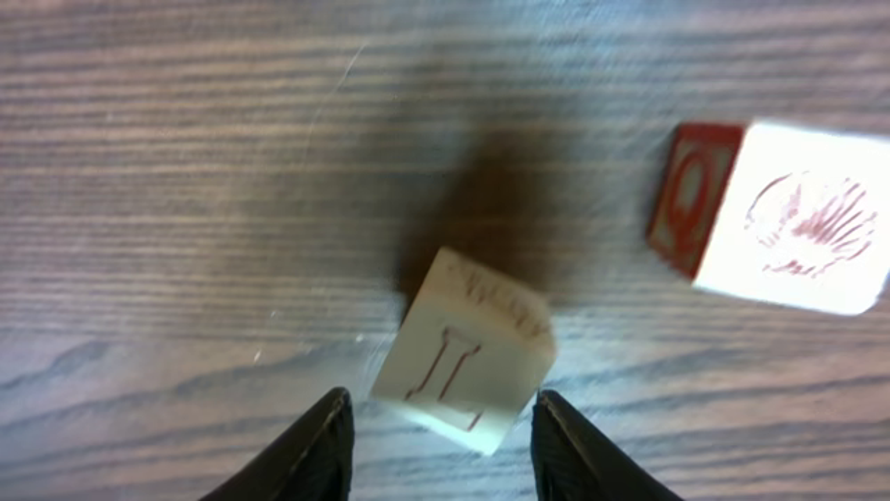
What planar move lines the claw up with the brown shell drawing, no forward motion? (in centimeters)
right by 6.3 centimeters, then up by 4.5 centimeters
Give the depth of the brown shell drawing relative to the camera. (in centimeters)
around 7.6 centimeters
